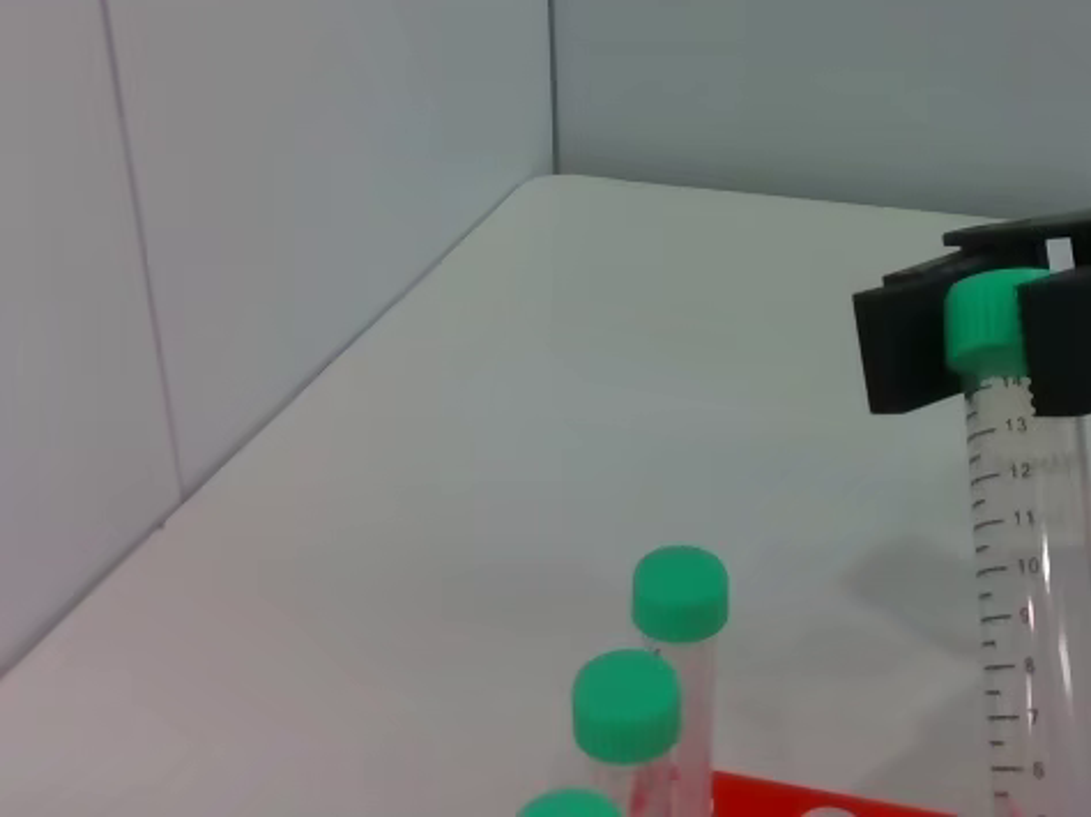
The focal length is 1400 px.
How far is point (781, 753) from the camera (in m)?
0.408
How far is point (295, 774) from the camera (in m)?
0.393
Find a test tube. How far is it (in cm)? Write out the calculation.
Pixel: (627, 691)
Edge pixels: (574, 732), (677, 732)
Span in pixels = 677 - 574 = 103 px
Real span ≈ 1.9 cm
Distance from the camera = focal length * real span / span in pixels = 1400 * 1.9 / 103 = 25.8 cm
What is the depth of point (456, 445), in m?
0.549
